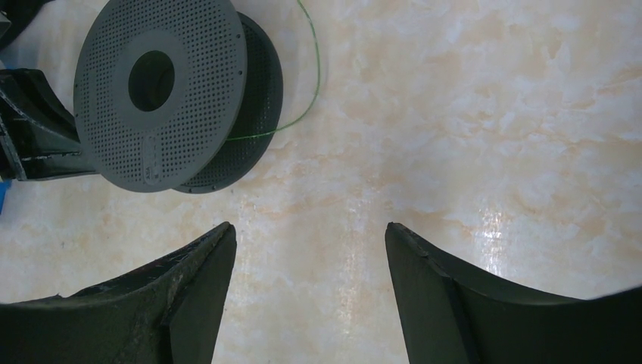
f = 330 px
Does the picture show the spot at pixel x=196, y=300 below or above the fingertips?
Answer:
below
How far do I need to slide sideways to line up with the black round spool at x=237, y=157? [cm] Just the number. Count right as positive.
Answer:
-8.0
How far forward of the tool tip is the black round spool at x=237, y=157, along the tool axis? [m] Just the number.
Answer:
0.153
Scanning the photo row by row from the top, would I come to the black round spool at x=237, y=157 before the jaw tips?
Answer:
yes
